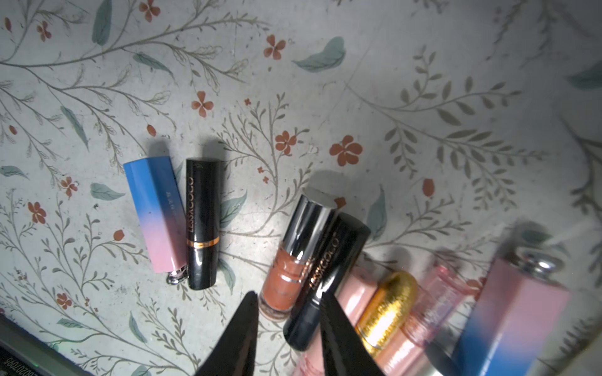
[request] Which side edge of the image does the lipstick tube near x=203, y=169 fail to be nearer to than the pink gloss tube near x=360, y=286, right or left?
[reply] right
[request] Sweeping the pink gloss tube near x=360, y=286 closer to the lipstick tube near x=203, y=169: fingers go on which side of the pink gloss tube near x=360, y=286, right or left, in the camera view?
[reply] right
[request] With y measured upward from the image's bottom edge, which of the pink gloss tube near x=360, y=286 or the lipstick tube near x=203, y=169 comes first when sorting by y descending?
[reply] the lipstick tube
